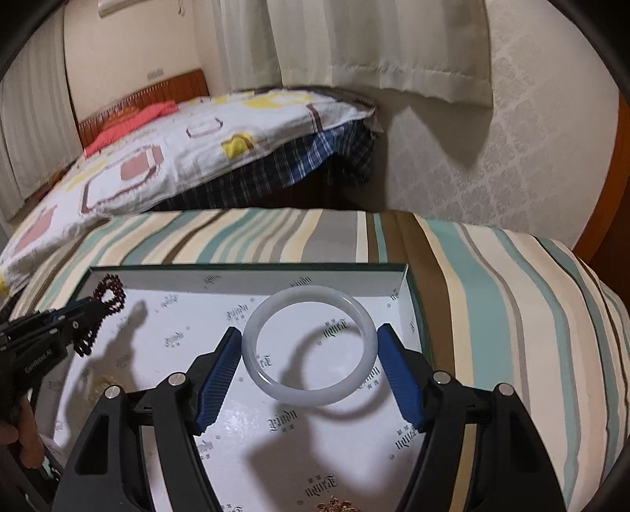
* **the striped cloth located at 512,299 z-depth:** 15.5 centimeters.
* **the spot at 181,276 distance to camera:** 18.7 centimeters.
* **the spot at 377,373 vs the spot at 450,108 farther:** The spot at 450,108.
